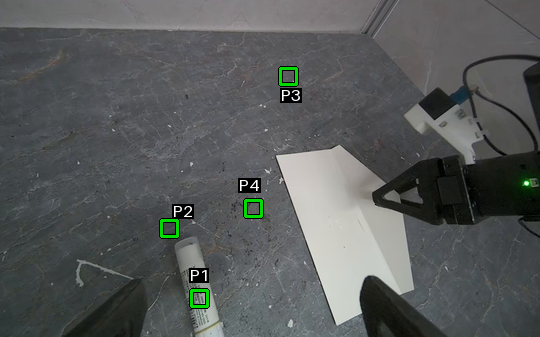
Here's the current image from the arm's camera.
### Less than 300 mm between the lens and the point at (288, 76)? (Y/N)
N.

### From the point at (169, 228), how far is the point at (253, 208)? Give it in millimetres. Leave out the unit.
108

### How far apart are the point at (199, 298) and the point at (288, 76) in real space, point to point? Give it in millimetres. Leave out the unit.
409

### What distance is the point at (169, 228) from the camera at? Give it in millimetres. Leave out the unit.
251

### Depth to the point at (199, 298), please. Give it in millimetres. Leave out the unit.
208

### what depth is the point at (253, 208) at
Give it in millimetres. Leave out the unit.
297

